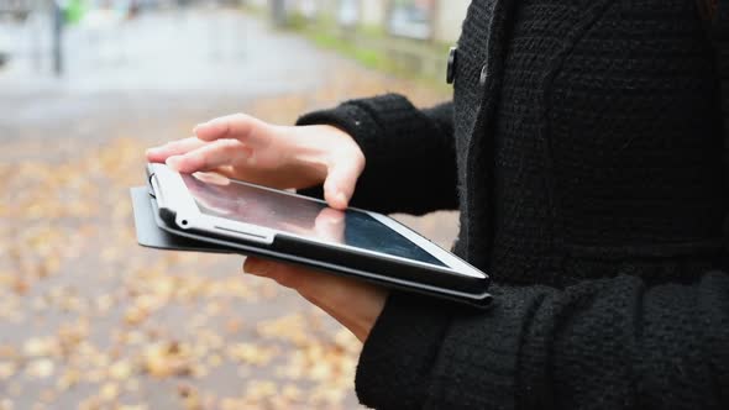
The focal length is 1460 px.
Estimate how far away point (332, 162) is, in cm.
118.9
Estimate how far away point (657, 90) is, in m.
0.938
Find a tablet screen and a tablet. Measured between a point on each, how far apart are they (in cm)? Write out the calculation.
Tablet screen: at (298, 216), depth ≈ 104.3 cm
Tablet: at (308, 234), depth ≈ 96.6 cm
Gap across the image ≈ 1.5 cm
Depth gap = 104.3 - 96.6 = 7.7 cm
Distance = sqrt(gap across the image^2 + depth gap^2) = sqrt(1.5^2 + 7.7^2) = 7.8 cm
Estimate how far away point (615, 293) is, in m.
0.937
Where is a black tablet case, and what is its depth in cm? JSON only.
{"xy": [208, 243], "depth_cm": 92.4}
